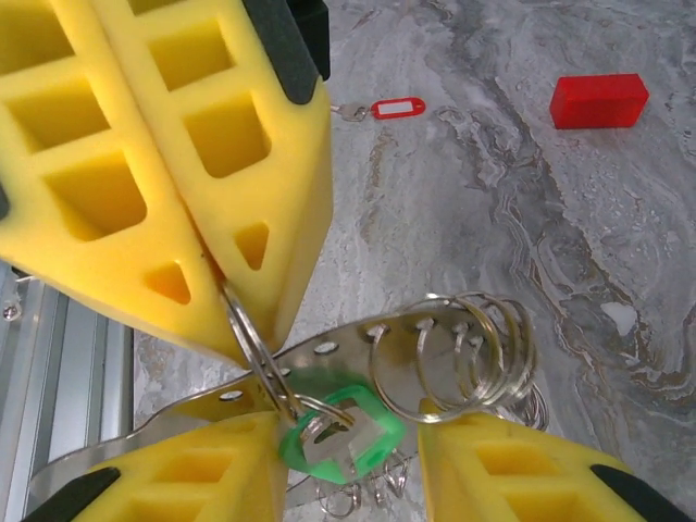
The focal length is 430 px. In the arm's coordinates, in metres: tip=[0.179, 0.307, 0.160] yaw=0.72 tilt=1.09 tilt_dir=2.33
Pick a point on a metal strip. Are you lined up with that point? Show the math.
Metal strip: pixel (348, 346)
Spot straight below the gripper: (354, 422)
Offset right in the picture ≈ 0.000 m
Offset up in the picture ≈ 0.012 m
Picture right, in the arm's axes = (cos(yaw), sin(yaw)) = (cos(0.72), sin(0.72)) = (0.752, 0.659)
Picture up, in the arm's axes = (-sin(yaw), cos(yaw)) = (-0.659, 0.752)
Move = offset right × picture right + offset up × picture up = 0.000 × (0.752, 0.659) + 0.012 × (-0.659, 0.752) = (-0.008, 0.009) m
Target = tip + move = (0.179, 0.307) + (-0.008, 0.009) = (0.171, 0.316) m
Distance to move = √((-0.008)² + 0.009²) = 0.012 m
Lined up (within 0.02 m)? 0.012 < 0.02, so yes
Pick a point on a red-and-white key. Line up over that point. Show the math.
Red-and-white key: pixel (396, 108)
Spot straight below the gripper: (354, 422)
Offset right in the picture ≈ 0.033 m
Offset up in the picture ≈ 0.310 m
Picture right, in the arm's axes = (cos(yaw), sin(yaw)) = (cos(0.72), sin(0.72)) = (0.752, 0.659)
Picture up, in the arm's axes = (-sin(yaw), cos(yaw)) = (-0.659, 0.752)
Move = offset right × picture right + offset up × picture up = 0.033 × (0.752, 0.659) + 0.310 × (-0.659, 0.752) = (-0.179, 0.255) m
Target = tip + move = (0.179, 0.307) + (-0.179, 0.255) = (0.000, 0.562) m
Distance to move = √((-0.179)² + 0.255²) = 0.312 m
Lined up before the move (within 0.02 m)? 0.312 ≥ 0.02, so no
